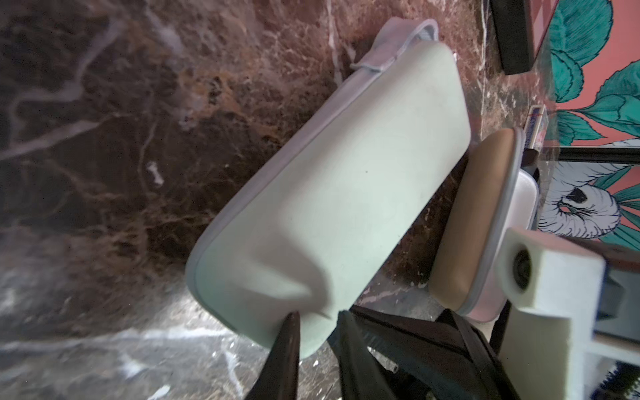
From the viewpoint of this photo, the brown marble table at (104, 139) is 3.0 inches away.
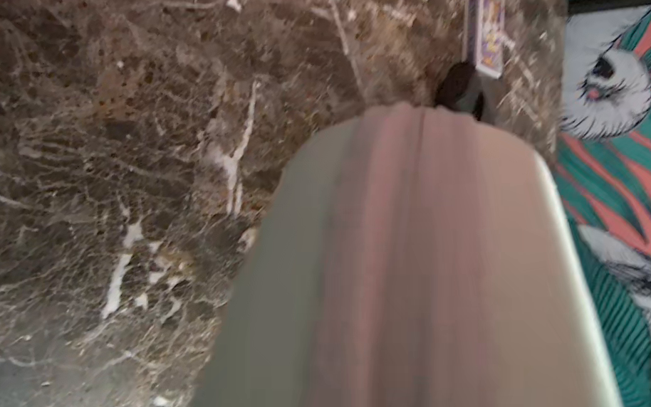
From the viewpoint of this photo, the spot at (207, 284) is 10.6 inches away.
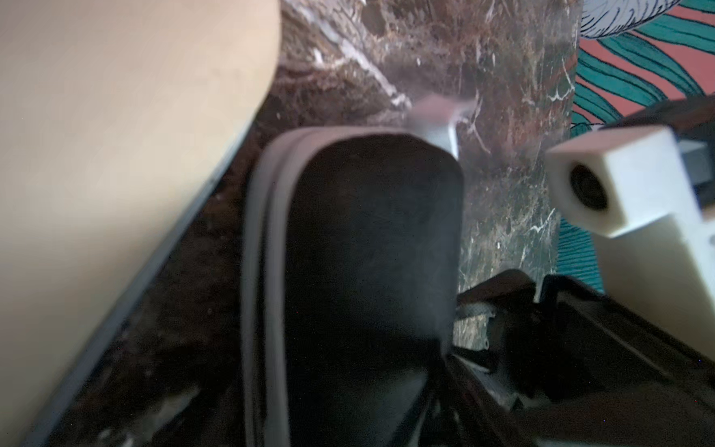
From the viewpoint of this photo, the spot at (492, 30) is 8.4 inches away.
